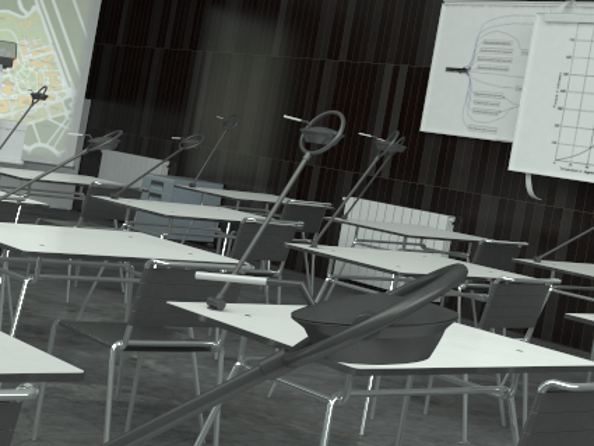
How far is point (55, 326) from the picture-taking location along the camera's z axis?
4069mm

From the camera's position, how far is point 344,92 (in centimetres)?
998

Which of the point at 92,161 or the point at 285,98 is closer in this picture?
the point at 285,98

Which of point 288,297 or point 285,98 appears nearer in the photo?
point 288,297

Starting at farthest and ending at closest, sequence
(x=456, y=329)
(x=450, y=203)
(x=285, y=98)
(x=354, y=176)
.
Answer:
(x=285, y=98) → (x=354, y=176) → (x=450, y=203) → (x=456, y=329)

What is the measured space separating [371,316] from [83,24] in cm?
1109

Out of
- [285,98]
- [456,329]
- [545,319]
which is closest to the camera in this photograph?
[456,329]

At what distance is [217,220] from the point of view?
6.08m

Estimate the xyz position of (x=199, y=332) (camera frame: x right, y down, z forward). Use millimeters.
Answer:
(-525, 579, 6673)

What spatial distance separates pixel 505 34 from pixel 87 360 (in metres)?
4.50

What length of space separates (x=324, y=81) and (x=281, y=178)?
909 millimetres

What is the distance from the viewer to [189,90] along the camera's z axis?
37.8ft

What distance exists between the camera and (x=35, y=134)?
37.8ft

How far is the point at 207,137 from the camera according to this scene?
11241 mm

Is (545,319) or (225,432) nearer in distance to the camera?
(225,432)

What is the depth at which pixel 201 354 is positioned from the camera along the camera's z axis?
606cm

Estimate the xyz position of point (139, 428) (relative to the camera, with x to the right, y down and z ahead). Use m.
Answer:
(-0.12, 0.15, 0.94)

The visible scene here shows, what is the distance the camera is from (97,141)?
432 cm

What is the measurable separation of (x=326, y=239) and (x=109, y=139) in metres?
5.75

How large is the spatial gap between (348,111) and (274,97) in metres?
0.93

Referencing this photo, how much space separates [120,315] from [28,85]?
205 inches

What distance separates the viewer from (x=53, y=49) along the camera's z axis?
37.7 feet

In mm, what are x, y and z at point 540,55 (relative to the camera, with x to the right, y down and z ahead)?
(1615, -1121, 8326)
